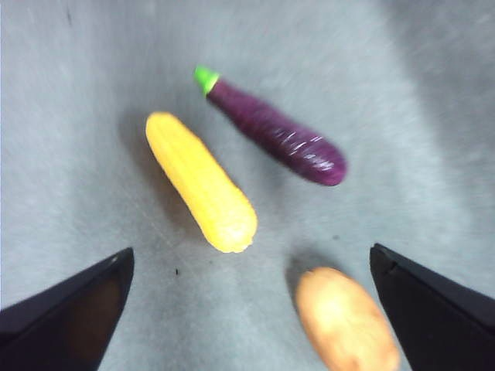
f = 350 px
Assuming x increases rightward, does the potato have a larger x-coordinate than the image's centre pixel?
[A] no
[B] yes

B

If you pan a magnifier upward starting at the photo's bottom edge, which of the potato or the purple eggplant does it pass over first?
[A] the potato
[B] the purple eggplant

A

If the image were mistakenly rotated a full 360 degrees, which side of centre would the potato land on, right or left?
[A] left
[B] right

B

